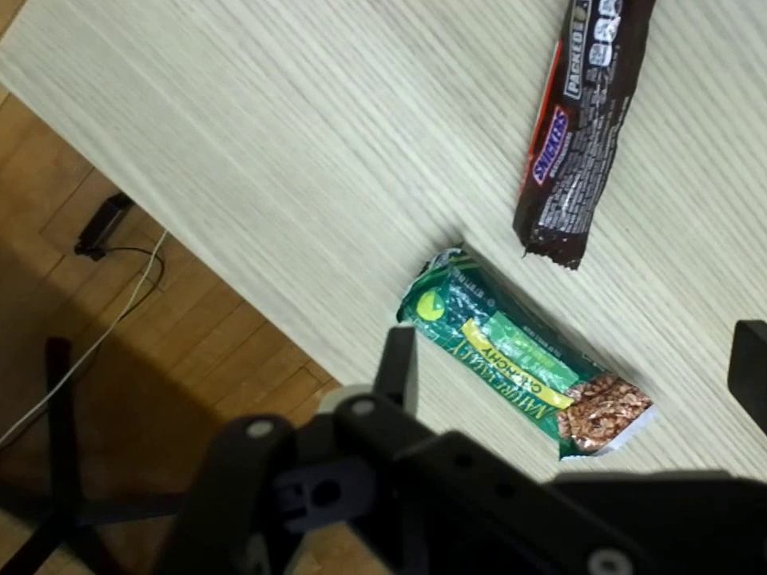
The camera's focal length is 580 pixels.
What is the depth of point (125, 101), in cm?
26.4
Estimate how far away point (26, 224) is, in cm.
110.0
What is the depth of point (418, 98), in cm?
25.5
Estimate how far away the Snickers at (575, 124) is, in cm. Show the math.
Physical span ~ 3.5 cm
Endpoints: (538, 115), (618, 136)
Apparent span = sqrt((618 - 538)**2 + (136 - 115)**2) = 83 px
Distance from the camera = focal length * physical span / apparent span = 580 * 3.5 / 83 = 24.5 cm
